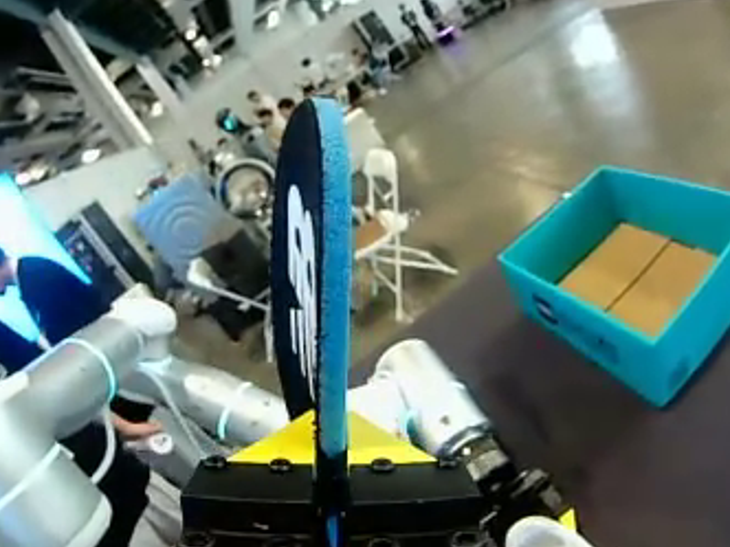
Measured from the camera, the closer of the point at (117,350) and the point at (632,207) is the point at (117,350).
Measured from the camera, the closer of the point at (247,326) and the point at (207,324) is the point at (247,326).
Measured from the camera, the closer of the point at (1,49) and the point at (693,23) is the point at (693,23).
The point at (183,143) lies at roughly 7.09m from the camera.
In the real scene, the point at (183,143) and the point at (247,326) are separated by 4.88m, point to point.
